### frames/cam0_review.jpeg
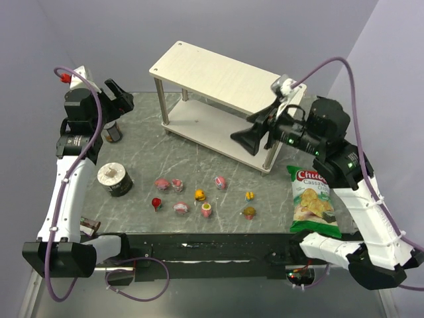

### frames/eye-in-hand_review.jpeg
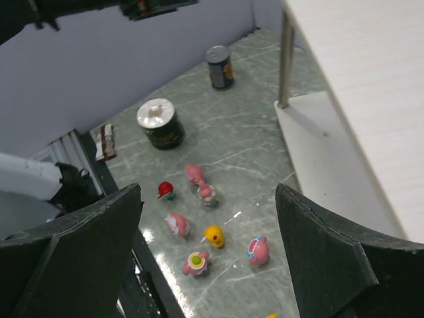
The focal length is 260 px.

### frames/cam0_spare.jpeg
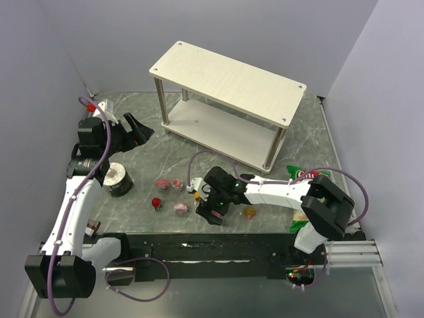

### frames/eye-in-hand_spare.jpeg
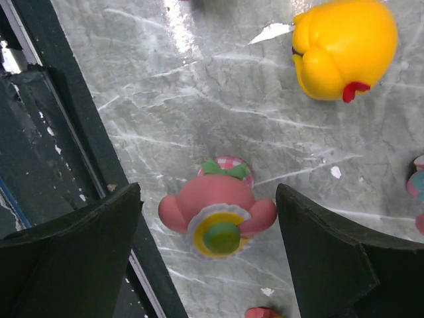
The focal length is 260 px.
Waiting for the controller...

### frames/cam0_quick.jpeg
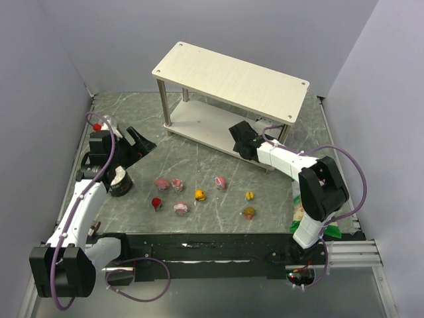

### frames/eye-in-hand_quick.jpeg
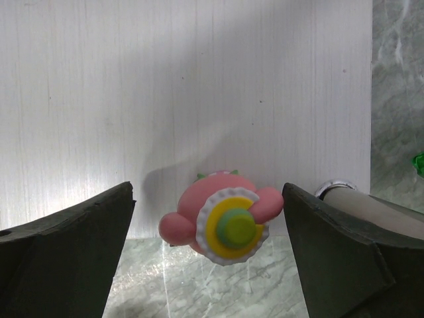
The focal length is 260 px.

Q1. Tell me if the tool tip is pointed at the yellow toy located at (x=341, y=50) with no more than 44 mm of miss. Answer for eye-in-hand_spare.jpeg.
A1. no

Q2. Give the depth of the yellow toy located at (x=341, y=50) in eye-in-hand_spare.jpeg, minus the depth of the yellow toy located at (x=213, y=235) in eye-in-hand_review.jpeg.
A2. -435 mm

